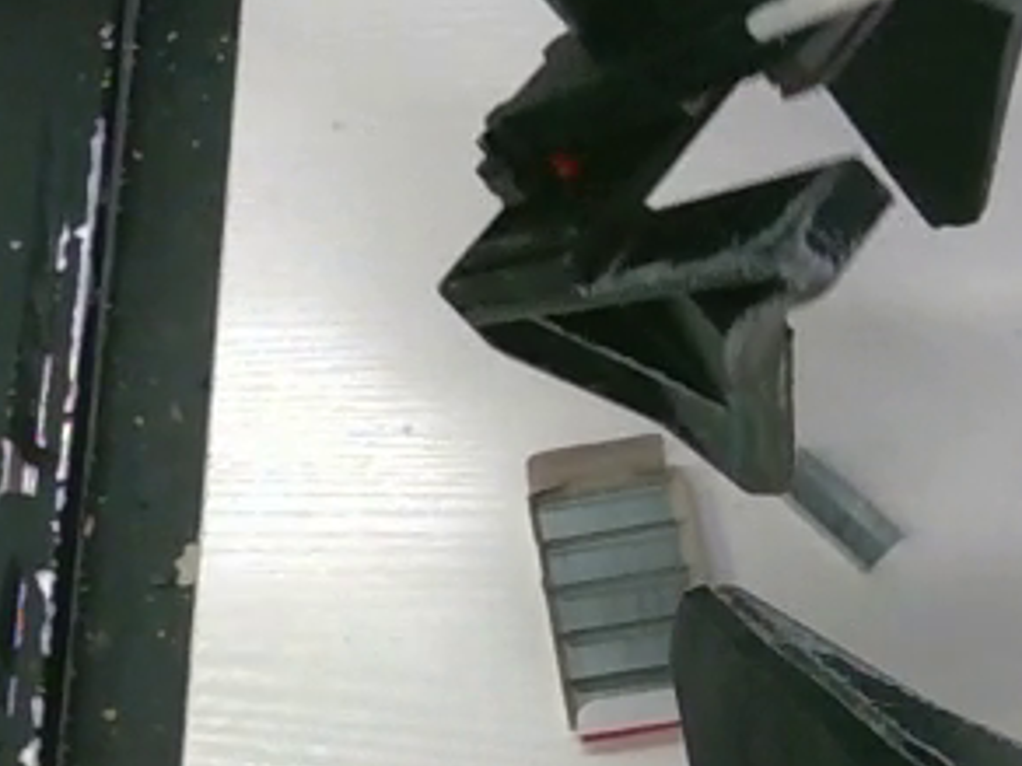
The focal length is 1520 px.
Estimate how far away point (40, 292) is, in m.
0.464
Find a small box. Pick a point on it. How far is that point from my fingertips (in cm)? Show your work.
Where the fingertips would meet: pixel (287, 616), depth ≈ 15.0 cm
Small box: pixel (614, 529), depth ≈ 41.5 cm
Ahead = object depth - fingertip depth = 41.5 - 15.0 = 26.5 cm
Right of the fingertips ≈ 8.7 cm
Down from the fingertips ≈ 0.6 cm
Distance = sqrt(ahead^2 + right^2 + down^2) = sqrt(26.5^2 + 8.7^2 + 0.6^2) = 27.9 cm
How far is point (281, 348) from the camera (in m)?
0.448
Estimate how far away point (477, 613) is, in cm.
41.7
